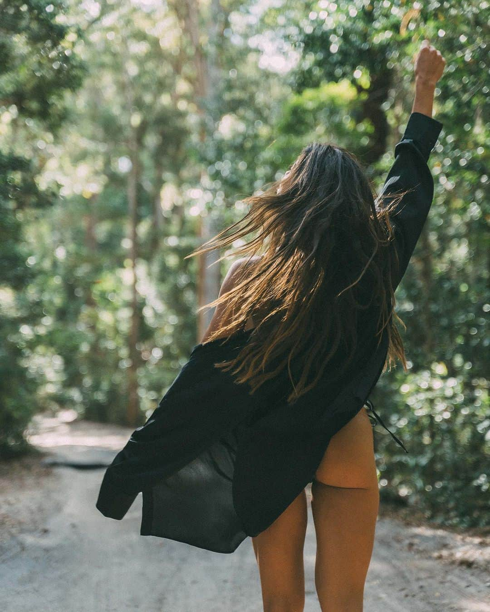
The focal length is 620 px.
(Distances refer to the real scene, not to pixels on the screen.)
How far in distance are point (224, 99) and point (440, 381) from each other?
9.40 meters

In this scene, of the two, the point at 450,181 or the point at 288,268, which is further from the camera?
the point at 450,181

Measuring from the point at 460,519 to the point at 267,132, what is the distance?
27.0ft

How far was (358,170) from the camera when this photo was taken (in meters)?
2.02

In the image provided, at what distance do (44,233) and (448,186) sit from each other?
2075 centimetres

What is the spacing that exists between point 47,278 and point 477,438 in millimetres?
12026

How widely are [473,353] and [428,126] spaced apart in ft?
15.0

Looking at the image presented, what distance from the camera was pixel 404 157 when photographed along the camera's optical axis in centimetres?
220

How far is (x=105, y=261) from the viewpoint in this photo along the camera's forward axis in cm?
2428

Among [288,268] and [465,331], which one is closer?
[288,268]

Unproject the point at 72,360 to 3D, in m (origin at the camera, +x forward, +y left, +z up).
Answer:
(20.00, 5.57, -1.76)

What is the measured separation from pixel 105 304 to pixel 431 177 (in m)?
19.9

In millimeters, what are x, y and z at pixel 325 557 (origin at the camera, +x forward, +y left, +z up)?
(1951, -253, -792)

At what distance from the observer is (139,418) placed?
1884 centimetres

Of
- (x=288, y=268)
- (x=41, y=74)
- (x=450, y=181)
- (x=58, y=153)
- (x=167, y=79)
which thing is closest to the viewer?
(x=288, y=268)

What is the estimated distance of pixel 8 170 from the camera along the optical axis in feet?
23.2

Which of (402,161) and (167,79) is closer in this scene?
(402,161)

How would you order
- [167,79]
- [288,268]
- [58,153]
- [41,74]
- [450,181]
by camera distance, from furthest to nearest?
[167,79], [58,153], [41,74], [450,181], [288,268]

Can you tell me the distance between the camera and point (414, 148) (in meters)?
2.18

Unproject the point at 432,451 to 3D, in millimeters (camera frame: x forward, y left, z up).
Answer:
(6340, -1914, -1491)

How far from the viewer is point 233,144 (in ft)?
35.2

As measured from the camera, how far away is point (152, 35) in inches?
766

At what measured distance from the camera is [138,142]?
69.7ft
